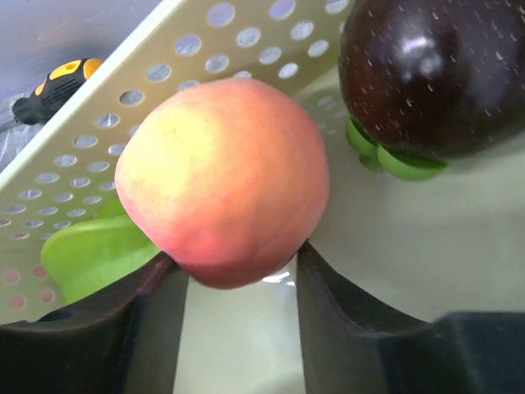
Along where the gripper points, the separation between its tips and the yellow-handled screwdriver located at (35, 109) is 13.3 centimeters.
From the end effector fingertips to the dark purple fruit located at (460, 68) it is 9.7 centimeters.
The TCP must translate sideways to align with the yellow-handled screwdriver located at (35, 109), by 15.2 centimeters left.
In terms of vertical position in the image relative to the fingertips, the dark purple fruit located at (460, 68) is further up.
